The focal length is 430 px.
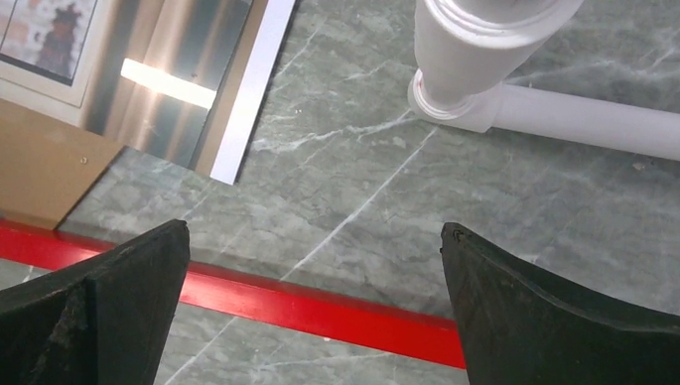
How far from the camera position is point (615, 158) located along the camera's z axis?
0.26 m

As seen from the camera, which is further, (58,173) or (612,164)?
(58,173)

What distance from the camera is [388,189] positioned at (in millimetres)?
274

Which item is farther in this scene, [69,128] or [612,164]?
[69,128]

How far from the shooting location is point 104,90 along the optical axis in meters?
0.28

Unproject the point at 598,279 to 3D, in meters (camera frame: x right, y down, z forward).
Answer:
(0.157, 0.053, 0.266)

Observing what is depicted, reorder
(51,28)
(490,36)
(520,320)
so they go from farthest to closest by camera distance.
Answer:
(51,28) → (490,36) → (520,320)

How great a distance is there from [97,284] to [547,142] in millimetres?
252

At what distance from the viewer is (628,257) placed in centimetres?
26.3

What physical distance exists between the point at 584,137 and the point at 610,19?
77 mm

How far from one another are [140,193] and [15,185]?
94 mm

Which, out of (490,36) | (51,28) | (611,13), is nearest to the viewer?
(490,36)

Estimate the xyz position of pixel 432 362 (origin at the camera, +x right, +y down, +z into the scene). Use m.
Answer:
(0.059, 0.109, 0.280)

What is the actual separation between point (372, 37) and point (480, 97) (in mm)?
78

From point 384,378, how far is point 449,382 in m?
0.04

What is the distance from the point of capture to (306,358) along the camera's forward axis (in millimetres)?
288

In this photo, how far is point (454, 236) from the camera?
0.450 ft

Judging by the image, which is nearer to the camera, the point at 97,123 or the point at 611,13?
the point at 611,13

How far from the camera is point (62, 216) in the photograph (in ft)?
0.96

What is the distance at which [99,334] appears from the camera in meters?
0.09

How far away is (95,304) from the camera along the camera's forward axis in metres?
0.09

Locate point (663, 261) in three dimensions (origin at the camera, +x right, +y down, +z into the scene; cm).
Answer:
(19.3, 4.1, 26.1)

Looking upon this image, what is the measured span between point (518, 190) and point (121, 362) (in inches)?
9.21
